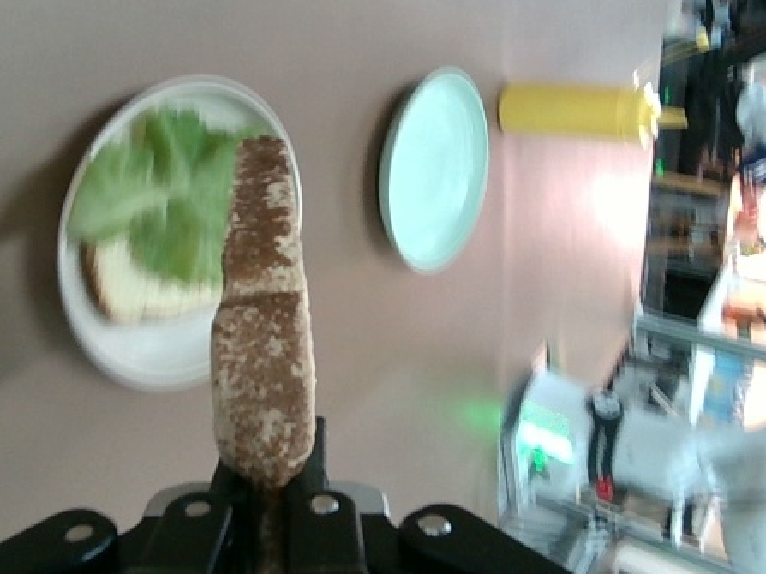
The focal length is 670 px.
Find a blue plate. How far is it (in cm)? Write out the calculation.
Location: (436, 158)
Edge pixels: (433, 74), (433, 271)
Apparent size = 271 - 74 = 197 px
Physical size ≈ 20.9 cm
Distance from the camera = focal length * physical size / apparent size = 670 * 20.9 / 197 = 71.1 cm
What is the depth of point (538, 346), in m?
1.085
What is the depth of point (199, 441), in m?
0.503
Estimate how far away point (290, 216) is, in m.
0.169
